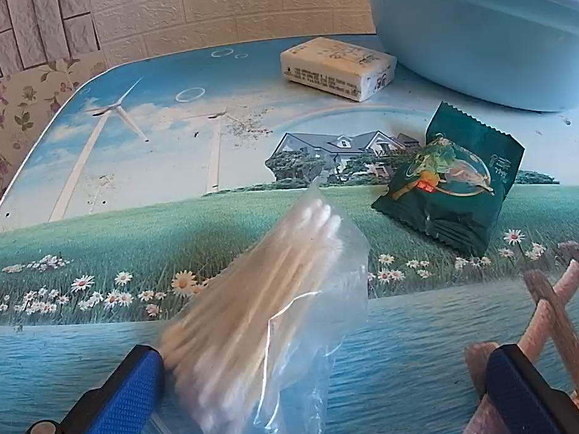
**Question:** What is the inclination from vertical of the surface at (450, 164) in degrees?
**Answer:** approximately 79 degrees

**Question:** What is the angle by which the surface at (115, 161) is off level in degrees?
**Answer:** approximately 0 degrees

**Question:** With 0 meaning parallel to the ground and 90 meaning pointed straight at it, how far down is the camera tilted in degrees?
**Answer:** approximately 45 degrees

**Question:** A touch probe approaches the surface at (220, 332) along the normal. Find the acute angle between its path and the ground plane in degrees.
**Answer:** approximately 67 degrees

